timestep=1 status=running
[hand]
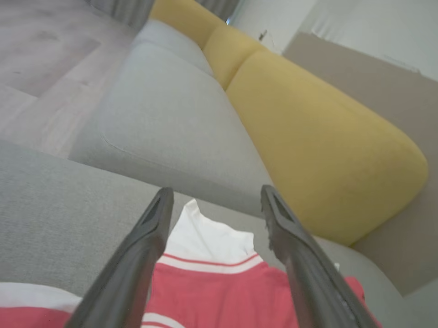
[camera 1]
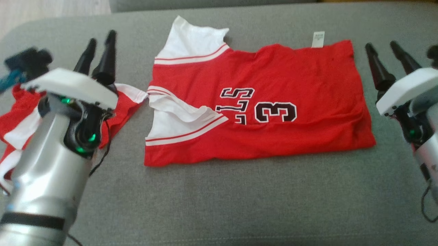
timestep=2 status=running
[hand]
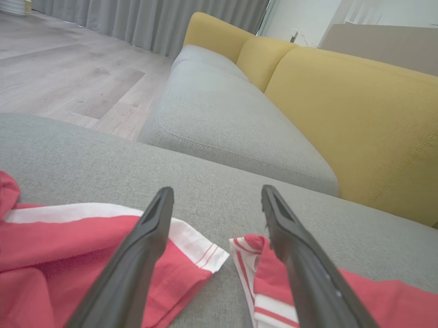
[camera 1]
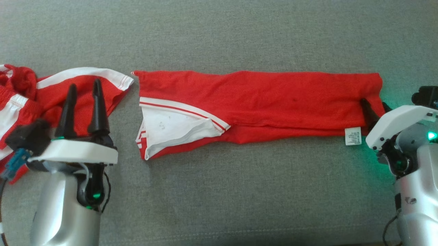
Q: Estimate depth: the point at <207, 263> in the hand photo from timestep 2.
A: 17.5 centimeters
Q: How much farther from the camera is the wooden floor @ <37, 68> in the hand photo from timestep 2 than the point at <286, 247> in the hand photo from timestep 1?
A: 124.4 centimeters
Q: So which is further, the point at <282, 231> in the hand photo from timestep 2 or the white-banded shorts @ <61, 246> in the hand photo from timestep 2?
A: The white-banded shorts @ <61, 246> in the hand photo from timestep 2
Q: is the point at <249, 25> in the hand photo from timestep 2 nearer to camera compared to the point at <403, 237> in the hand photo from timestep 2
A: Nope
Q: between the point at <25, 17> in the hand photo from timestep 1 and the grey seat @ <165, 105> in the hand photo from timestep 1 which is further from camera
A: The point at <25, 17> in the hand photo from timestep 1
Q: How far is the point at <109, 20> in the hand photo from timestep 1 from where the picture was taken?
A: 261.8 centimeters
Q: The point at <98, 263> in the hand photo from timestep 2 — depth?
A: 14.5 centimeters
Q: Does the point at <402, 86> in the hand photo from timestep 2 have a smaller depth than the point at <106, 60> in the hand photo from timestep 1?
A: Yep
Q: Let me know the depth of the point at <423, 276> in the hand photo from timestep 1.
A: 61.6 centimeters
